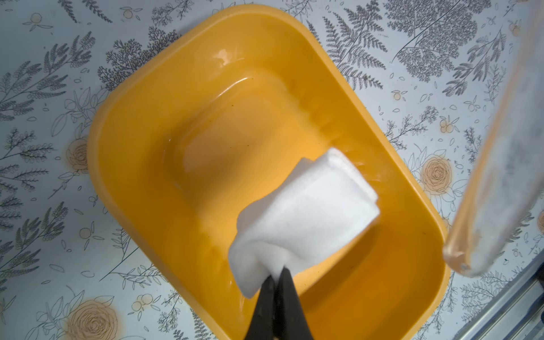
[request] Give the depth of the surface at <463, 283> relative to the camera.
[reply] 21.8 centimeters
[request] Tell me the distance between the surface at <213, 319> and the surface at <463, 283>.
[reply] 27.5 centimeters
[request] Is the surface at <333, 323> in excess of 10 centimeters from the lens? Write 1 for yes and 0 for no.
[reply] 1
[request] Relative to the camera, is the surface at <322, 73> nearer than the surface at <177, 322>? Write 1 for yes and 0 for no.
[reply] 1
